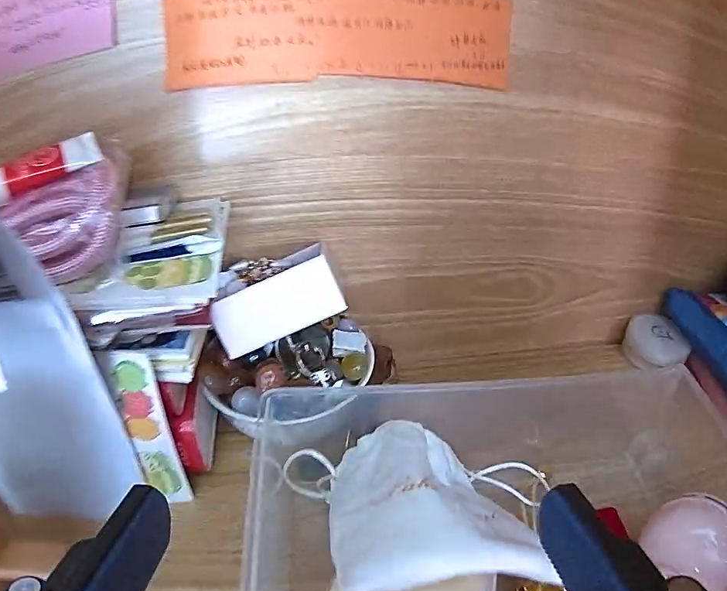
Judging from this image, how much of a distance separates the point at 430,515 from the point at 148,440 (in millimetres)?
154

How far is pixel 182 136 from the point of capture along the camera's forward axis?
0.880 feet

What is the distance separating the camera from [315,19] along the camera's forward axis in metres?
0.245

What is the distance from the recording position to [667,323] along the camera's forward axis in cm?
37.6

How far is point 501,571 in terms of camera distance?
6.13 inches

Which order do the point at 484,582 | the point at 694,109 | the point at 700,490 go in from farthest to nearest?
the point at 694,109 → the point at 700,490 → the point at 484,582

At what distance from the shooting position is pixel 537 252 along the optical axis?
0.347m

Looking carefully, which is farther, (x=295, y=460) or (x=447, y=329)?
(x=447, y=329)

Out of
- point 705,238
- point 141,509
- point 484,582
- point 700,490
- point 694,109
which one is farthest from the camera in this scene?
point 705,238

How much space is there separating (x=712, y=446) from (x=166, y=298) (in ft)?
0.992

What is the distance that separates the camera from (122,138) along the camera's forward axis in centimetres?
26.0

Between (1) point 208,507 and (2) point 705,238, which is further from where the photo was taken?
(2) point 705,238

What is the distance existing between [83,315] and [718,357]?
43.6cm

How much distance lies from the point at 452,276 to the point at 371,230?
0.072 m

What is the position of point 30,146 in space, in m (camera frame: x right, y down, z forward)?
(-0.215, -0.106, 0.245)

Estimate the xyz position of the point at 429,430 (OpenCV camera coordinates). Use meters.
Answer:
(0.037, 0.075, 0.256)

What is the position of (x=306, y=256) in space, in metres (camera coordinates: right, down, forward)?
(-0.037, -0.026, 0.308)

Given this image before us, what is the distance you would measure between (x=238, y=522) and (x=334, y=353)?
0.386 ft

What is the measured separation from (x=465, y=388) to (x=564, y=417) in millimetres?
73

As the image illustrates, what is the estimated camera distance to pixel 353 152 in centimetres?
29.3

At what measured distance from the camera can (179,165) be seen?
277mm

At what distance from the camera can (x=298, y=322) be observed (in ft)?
0.850

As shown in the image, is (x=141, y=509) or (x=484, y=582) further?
(x=484, y=582)
